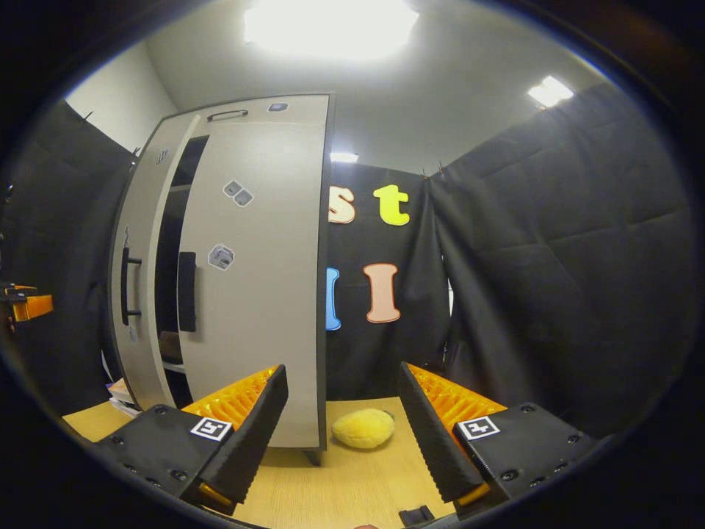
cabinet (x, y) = 225,280
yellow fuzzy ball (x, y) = 363,428
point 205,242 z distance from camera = 0.37 m.
